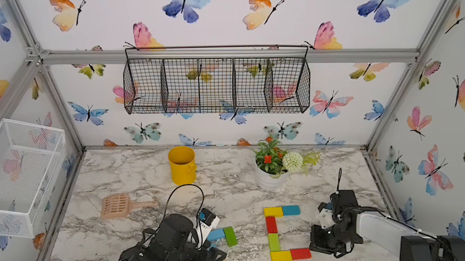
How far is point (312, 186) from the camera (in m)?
1.11
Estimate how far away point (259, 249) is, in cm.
95.8
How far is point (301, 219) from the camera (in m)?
1.03
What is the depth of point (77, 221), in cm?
102.0
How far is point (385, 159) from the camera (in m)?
1.18
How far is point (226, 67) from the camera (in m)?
0.96
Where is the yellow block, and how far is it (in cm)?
(277, 257), 93.1 cm
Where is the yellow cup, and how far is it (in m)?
(182, 161), 1.043 m
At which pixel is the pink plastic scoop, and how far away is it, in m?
(114, 205), 1.037 m
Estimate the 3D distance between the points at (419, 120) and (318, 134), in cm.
34.8
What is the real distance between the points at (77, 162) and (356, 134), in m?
1.14
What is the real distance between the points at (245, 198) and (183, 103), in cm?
41.2
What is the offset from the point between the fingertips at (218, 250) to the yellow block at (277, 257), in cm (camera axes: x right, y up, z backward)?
18.2, -5.0, -12.0
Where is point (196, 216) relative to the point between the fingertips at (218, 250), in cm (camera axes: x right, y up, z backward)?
-5.3, 10.6, 11.0
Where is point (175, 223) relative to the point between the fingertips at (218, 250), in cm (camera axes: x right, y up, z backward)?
-9.3, 9.9, 17.3
